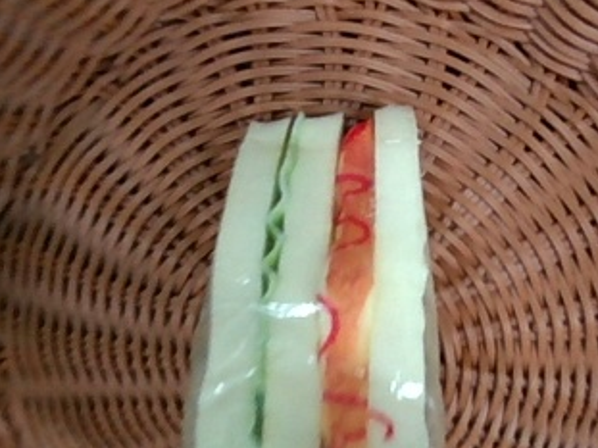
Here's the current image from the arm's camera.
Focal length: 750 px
Determine whether the sandwich @ (314, 439) or the reddish-brown wicker basket @ (29, 245) is closer to the camera. Return JSON.
Answer: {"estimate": "sandwich"}
which is deeper the surface at (204, 360) or the surface at (143, 189)
Return JSON.
Answer: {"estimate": "surface at (143, 189)"}
the surface at (83, 377) further than 10 centimetres from cam
Return JSON.
Answer: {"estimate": true}
What's the range from the camera to the surface at (10, 256)? [cm] Return JSON.
Answer: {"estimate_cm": 24}
Compared with the surface at (10, 285), is the surface at (314, 377) closer to the camera? Return JSON.
Answer: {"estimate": true}
Depth estimate for the surface at (433, 214), please. [cm] Return JSON.
Answer: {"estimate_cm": 22}
Quick check: how far is the surface at (314, 377) from the reddish-brown wicker basket @ (29, 245)? [cm] Return JSON.
Answer: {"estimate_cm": 12}
